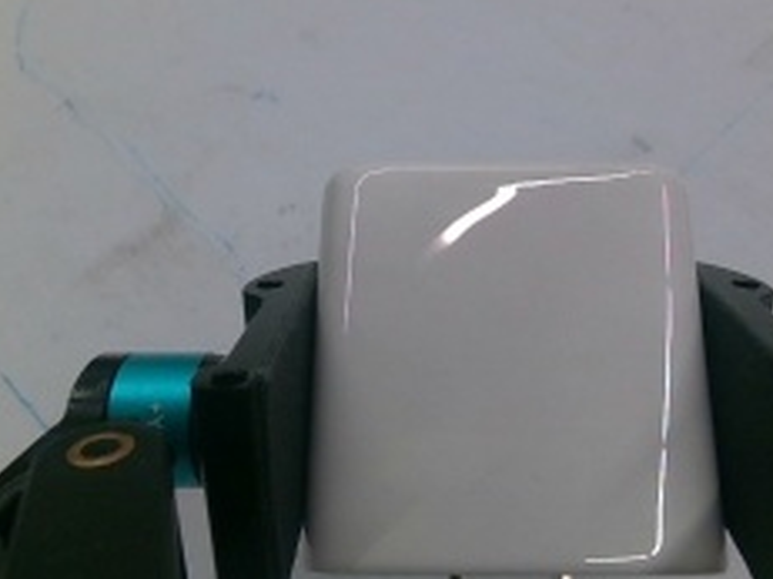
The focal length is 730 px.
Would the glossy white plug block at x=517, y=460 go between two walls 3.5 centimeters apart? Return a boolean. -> false
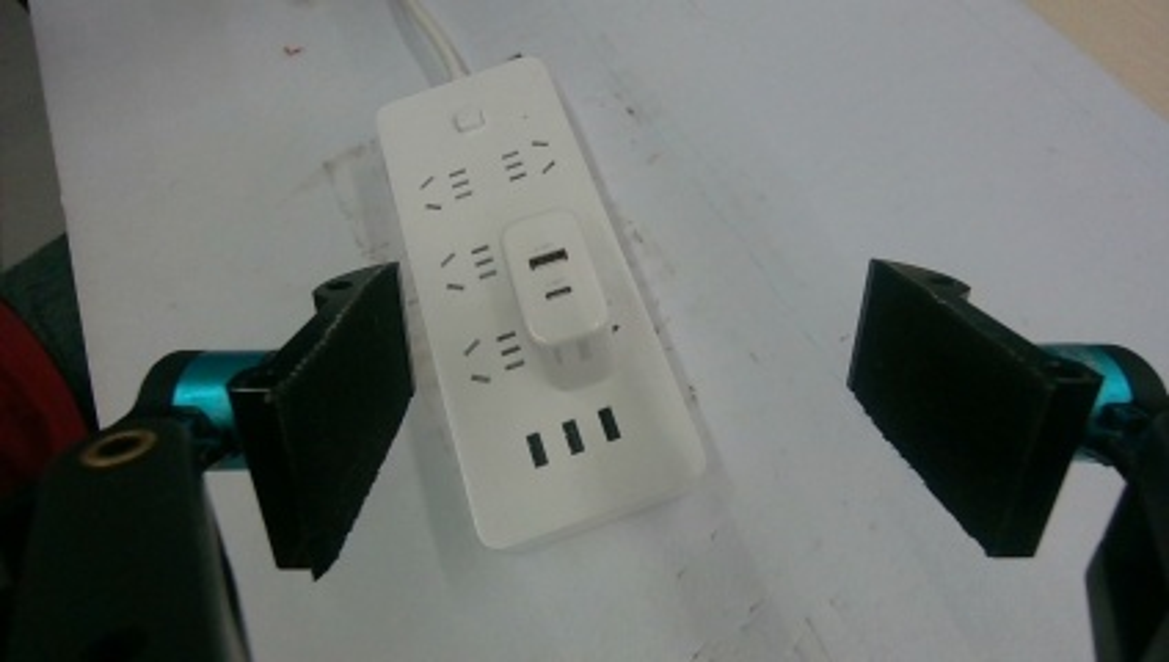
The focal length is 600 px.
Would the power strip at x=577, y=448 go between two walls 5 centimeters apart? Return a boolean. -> false
